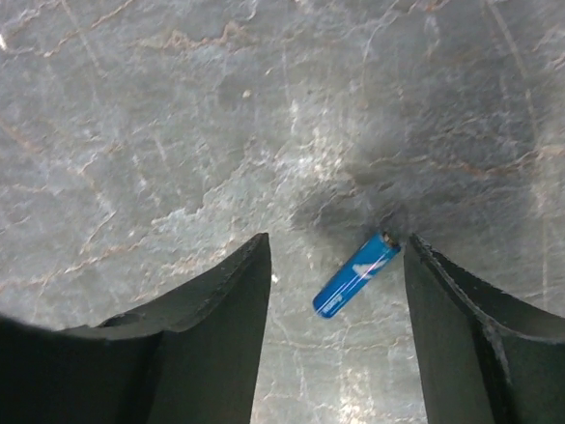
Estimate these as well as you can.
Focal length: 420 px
> Is the bright blue battery at a distance of less than 3 cm from the tips of the gripper fingers?
Yes.
